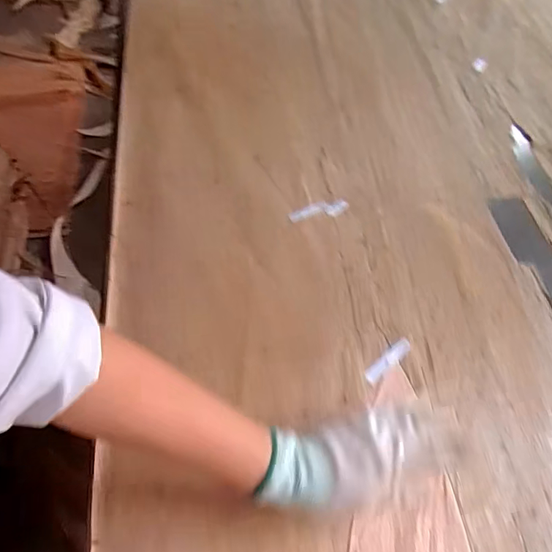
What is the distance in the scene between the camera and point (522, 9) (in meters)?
1.073

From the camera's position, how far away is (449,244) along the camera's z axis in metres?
0.603

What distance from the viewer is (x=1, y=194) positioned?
1343mm

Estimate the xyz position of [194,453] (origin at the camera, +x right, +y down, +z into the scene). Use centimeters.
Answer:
(-6.2, 13.9, 34.9)

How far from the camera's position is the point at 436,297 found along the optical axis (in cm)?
55.5

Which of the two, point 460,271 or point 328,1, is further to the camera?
point 328,1

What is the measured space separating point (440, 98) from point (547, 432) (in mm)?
537

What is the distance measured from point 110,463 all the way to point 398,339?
0.339 m

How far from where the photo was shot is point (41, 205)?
169.9 cm

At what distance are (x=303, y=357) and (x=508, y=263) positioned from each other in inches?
12.20

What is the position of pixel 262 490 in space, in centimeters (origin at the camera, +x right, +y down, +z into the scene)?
(-1.0, 17.0, 34.8)

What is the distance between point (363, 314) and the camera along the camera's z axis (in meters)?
0.537

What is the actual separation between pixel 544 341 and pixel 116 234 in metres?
0.562

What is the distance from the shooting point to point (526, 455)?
1.459ft

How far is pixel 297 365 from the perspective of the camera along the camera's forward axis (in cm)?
49.9

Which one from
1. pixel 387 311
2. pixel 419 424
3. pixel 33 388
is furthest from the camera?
pixel 387 311

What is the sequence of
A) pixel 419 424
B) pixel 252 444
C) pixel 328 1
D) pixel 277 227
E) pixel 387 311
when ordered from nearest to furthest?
pixel 252 444, pixel 419 424, pixel 387 311, pixel 277 227, pixel 328 1

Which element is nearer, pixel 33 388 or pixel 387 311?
pixel 33 388

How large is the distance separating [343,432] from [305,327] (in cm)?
16.0

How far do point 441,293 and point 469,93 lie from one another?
1.242 feet

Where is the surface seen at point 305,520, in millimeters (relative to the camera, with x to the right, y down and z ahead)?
(29, 231, 411)

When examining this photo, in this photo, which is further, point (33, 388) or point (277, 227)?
point (277, 227)

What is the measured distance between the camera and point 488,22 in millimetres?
871
